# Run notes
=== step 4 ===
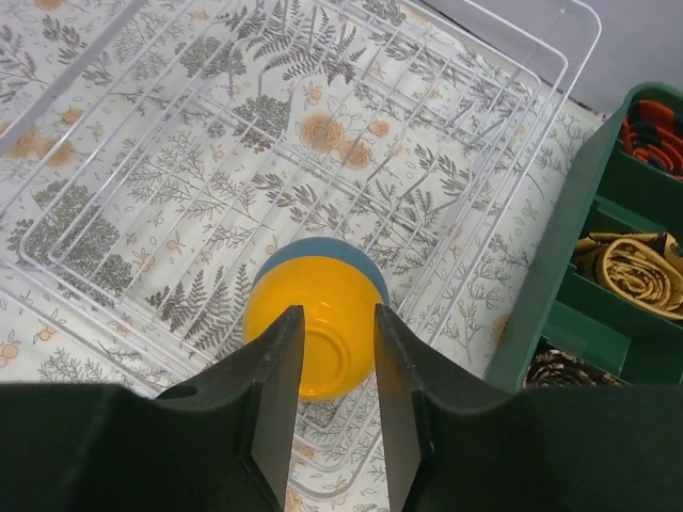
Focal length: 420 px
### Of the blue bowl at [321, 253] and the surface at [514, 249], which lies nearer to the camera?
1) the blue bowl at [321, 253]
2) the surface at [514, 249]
1)

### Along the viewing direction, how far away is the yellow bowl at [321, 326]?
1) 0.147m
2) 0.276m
2)

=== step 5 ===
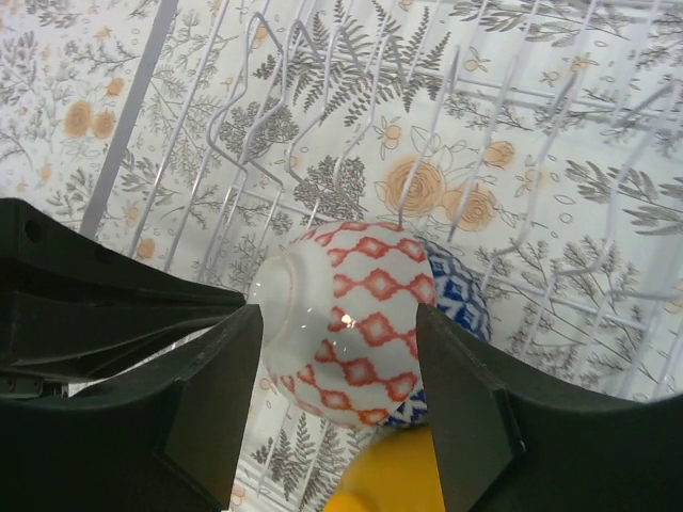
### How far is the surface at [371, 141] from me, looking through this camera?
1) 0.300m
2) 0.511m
1)

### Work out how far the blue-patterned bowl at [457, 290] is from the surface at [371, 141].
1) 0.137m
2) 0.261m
1)

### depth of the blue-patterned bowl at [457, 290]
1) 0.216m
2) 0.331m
1)

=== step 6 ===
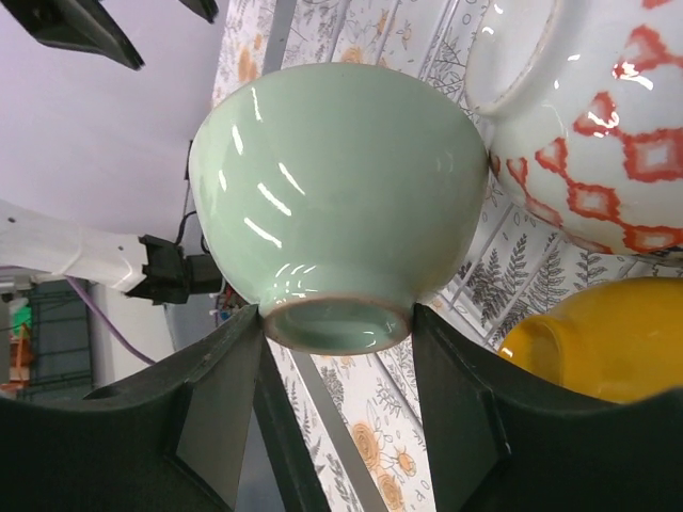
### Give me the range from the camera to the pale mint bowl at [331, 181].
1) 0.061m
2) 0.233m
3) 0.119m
3)

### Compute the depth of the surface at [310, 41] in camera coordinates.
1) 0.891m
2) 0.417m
2)

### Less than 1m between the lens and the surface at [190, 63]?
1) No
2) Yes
2)

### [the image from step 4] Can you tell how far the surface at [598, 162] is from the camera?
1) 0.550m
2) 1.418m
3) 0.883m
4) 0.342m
4)

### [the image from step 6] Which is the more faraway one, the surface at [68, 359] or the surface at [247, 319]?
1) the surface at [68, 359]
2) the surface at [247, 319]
1)

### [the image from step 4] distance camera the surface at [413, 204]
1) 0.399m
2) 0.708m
1)

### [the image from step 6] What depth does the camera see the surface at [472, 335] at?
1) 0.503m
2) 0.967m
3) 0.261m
3)

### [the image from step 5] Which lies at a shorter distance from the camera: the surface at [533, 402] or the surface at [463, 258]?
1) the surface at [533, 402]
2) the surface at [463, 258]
1)

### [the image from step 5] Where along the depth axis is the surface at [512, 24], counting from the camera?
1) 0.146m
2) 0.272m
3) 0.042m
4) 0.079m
2)

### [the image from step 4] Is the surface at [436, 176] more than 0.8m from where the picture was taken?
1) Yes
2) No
2)

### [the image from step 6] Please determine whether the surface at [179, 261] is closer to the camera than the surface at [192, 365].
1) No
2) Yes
1)

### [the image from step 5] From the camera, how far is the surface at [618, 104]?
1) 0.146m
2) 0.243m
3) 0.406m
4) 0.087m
2)

